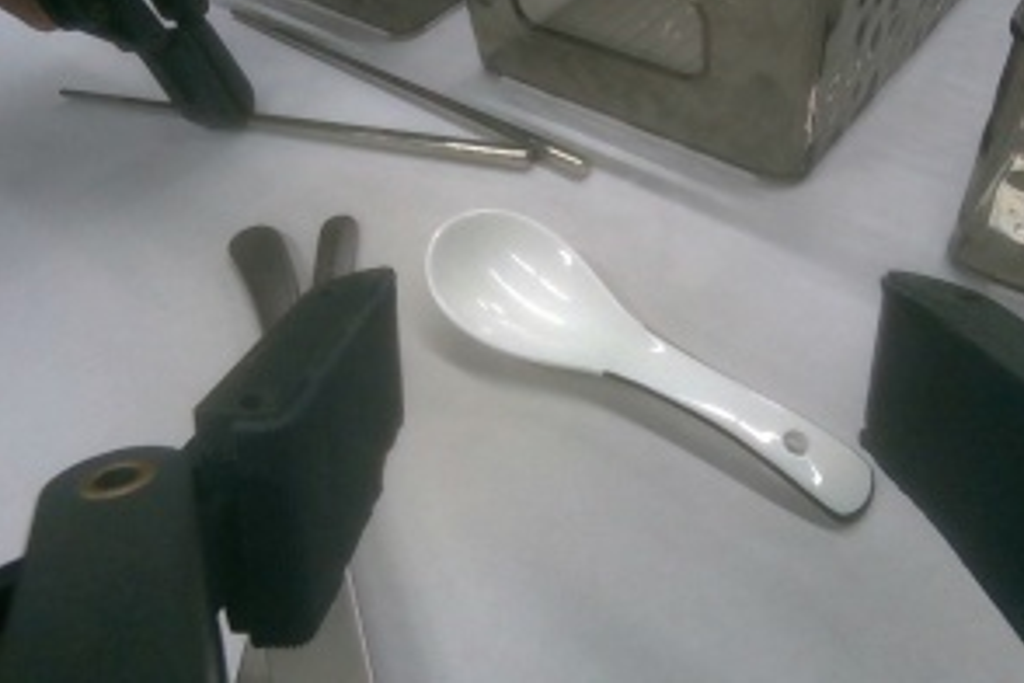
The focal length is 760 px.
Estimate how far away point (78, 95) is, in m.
0.348
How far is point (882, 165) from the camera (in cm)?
25.6
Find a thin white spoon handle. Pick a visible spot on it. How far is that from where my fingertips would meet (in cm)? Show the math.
Where the fingertips would meet: at (626, 309), depth ≈ 11.2 cm
Thin white spoon handle: at (806, 454), depth ≈ 18.3 cm
Forward = object depth - fingertip depth = 18.3 - 11.2 = 7.1 cm
Right of the fingertips ≈ 4.9 cm
Down from the fingertips ≈ 3.9 cm
Straight-line distance = √(forward² + right² + down²) = √(7.1² + 4.9² + 3.9²) = 9.5 cm
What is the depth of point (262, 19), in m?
0.382
